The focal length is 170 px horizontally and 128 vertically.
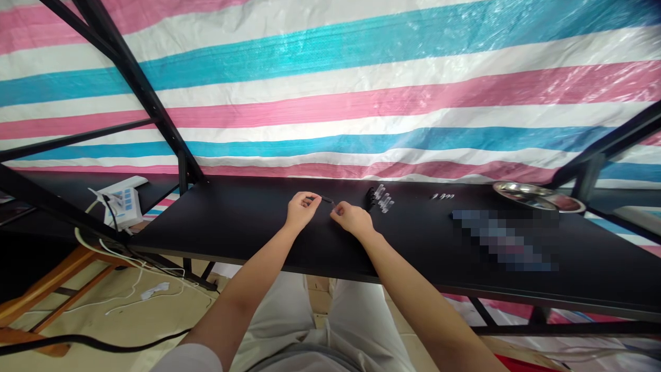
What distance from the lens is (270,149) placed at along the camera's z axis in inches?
19.12

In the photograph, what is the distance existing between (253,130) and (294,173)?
235mm

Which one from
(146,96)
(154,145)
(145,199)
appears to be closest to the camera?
(146,96)

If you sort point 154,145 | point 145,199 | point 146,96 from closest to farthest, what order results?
point 146,96, point 145,199, point 154,145

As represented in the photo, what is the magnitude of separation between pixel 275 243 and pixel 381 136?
44.4 cm

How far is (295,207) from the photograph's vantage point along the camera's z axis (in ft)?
1.19

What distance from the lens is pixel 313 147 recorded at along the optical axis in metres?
0.51

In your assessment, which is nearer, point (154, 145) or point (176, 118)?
point (176, 118)

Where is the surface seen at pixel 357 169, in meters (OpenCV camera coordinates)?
(0.079, -0.071, 0.599)

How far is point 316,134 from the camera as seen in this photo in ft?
1.56

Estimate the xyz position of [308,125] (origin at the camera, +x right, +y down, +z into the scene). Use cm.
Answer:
(-6.2, -21.1, 44.6)

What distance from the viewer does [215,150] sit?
0.48 m

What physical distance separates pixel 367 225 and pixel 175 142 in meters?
0.66

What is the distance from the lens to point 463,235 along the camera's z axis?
53.5 centimetres

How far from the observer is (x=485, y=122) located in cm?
50.5

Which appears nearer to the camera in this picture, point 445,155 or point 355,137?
point 355,137

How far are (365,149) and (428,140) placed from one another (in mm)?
159

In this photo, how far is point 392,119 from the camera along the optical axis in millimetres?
473

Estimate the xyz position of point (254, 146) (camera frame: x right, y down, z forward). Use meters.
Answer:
(-0.231, -0.160, 0.471)

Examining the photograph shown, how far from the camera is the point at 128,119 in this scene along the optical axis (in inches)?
13.67

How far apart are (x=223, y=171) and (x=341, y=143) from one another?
456mm

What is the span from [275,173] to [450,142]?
19.73 inches

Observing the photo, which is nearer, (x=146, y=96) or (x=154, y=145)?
(x=146, y=96)
